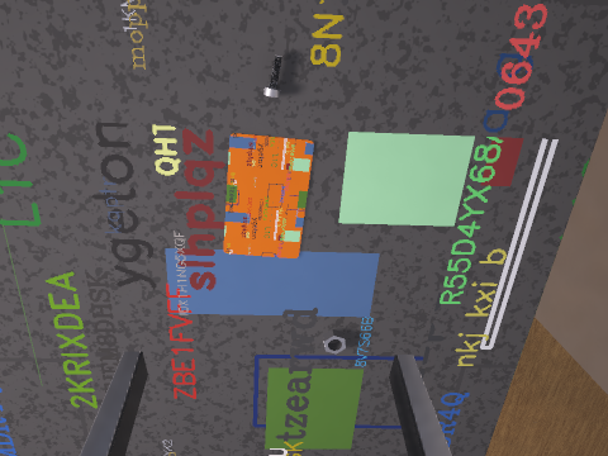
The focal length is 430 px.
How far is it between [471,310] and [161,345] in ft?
0.801

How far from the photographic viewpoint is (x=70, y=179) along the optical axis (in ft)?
0.899

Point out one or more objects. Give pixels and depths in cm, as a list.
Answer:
- bolt (274, 79): 25.4 cm
- card (266, 195): 29.0 cm
- nut (333, 346): 34.4 cm

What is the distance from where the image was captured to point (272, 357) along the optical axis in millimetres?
349

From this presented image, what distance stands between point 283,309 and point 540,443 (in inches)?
78.62

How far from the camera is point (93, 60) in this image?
24.6cm

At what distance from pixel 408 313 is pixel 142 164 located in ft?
0.736

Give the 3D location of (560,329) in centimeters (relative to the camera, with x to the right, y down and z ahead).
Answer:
(43.3, 17.3, 76.1)

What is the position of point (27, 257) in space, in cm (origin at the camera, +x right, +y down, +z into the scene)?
(-19.6, 2.1, 29.4)

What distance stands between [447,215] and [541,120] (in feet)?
0.268

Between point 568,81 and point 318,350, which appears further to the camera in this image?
point 318,350

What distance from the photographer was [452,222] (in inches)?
12.23

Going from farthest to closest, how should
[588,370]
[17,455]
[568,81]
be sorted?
[588,370] → [17,455] → [568,81]

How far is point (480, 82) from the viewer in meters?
0.272

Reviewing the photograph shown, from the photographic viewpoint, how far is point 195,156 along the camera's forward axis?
0.902 ft

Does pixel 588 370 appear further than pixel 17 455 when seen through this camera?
Yes

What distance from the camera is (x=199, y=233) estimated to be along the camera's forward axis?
0.977ft

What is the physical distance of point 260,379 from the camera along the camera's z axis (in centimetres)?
35.7
